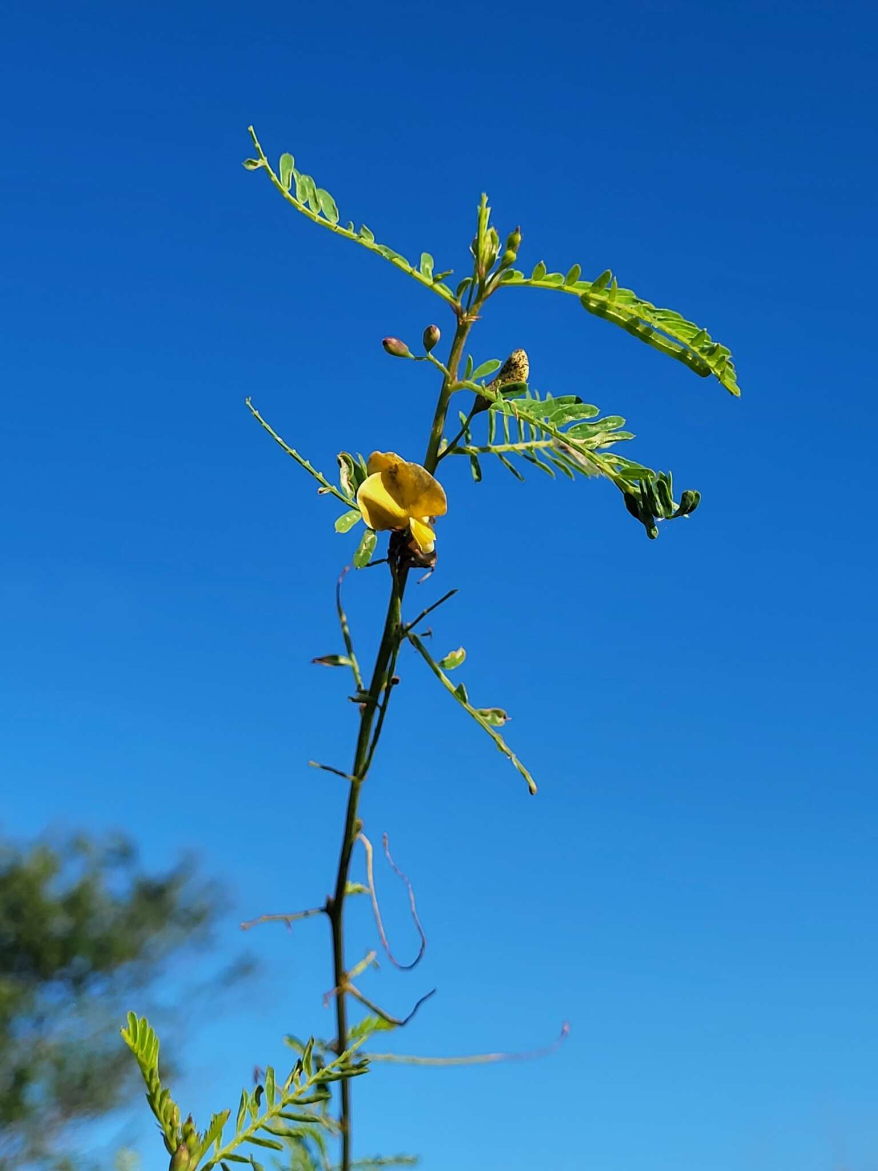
Give your best guess for how wide the yellow flower is.
=> roughly 0.018 m
